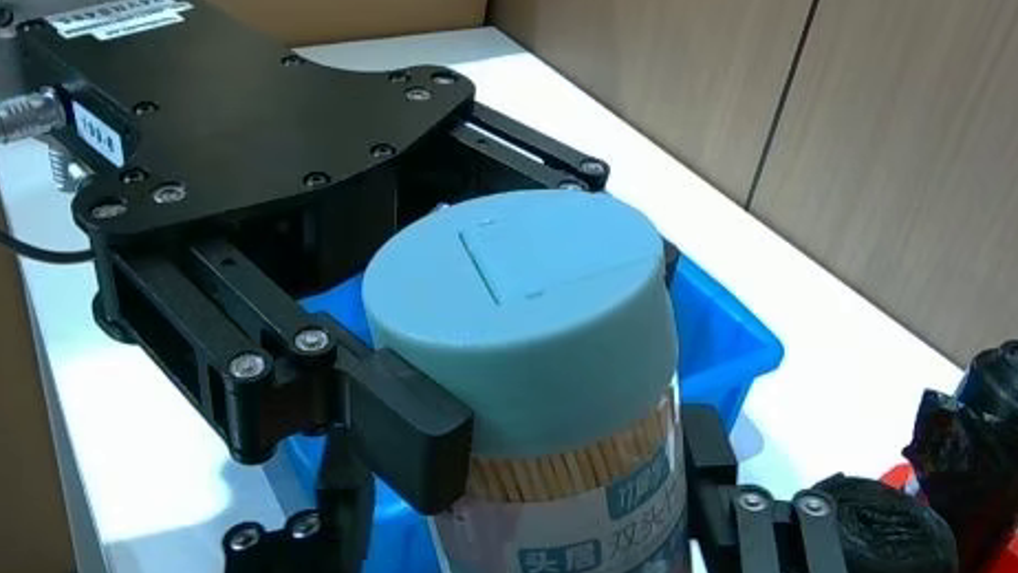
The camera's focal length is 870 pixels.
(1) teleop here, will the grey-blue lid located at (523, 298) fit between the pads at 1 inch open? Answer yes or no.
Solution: no
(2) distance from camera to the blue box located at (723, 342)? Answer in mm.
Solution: 467 millimeters
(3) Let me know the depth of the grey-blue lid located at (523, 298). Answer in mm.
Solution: 126 millimeters
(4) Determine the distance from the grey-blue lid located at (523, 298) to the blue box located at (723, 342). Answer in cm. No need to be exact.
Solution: 37 centimeters
